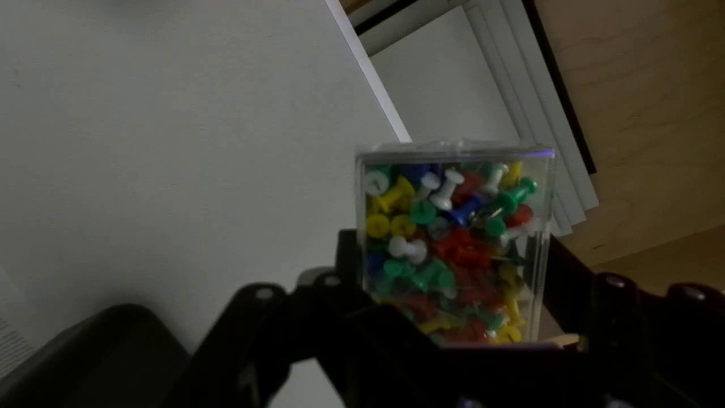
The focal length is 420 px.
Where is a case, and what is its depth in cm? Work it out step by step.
Pixel: (454, 197)
Edge pixels: (358, 240), (547, 246)
Size in the image = sqrt((547 - 358)^2 + (246 - 240)^2) = 189 px
Actual size ≈ 6.8 cm
Depth = focal length * actual size / size in the image = 420 * 6.8 / 189 = 15.1 cm
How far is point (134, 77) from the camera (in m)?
0.26
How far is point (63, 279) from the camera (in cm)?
33.3
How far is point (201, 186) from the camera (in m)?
0.28
